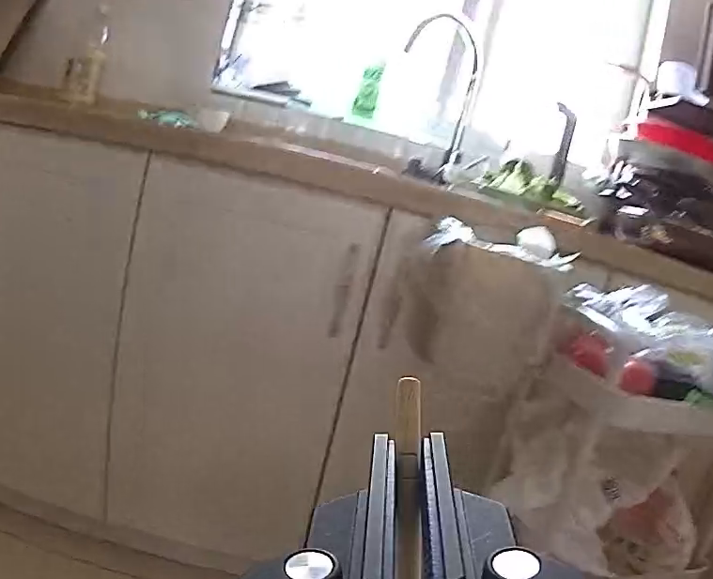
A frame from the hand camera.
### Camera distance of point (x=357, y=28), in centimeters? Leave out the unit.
137.0

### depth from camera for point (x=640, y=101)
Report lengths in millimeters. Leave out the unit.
1355

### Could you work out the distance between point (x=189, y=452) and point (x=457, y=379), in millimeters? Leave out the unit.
487

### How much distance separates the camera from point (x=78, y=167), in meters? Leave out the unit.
0.841

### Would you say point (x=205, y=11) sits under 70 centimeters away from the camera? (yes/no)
no

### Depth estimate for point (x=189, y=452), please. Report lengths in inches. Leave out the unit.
37.5

